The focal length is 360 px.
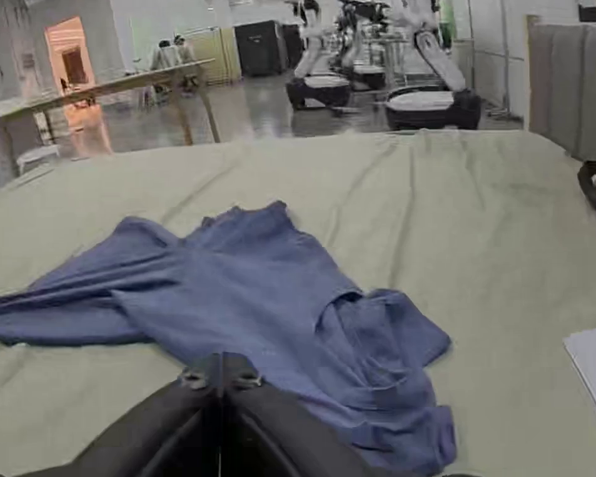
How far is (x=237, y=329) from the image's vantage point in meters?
0.400

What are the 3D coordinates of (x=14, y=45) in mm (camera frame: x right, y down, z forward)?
(-5966, -4170, 5123)

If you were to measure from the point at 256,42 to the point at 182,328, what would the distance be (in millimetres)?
8368

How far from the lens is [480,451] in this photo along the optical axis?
0.255m

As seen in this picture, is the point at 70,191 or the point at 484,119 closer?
the point at 70,191

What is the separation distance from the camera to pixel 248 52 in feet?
24.449

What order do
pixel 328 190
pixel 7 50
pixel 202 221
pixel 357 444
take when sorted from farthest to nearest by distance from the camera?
pixel 7 50 → pixel 328 190 → pixel 202 221 → pixel 357 444

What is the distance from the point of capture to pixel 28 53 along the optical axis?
553.2 centimetres

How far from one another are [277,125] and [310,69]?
2.793 ft

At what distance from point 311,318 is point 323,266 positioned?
0.107 m

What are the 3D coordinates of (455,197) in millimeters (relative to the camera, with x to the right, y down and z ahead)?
(312, -74, 659)

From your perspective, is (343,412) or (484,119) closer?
(343,412)

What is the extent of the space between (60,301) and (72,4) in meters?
8.163

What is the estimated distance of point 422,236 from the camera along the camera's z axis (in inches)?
21.86

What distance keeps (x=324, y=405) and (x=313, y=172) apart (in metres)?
0.623

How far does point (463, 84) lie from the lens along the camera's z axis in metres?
2.280

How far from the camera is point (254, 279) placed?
479 mm

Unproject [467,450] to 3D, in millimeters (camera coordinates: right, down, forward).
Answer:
(156, 183, 259)

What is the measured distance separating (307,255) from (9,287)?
0.526 meters

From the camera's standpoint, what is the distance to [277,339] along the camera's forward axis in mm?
384

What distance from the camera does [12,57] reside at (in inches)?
204.81

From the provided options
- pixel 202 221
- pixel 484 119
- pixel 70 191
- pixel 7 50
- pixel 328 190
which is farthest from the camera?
pixel 7 50

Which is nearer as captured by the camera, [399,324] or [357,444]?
[357,444]
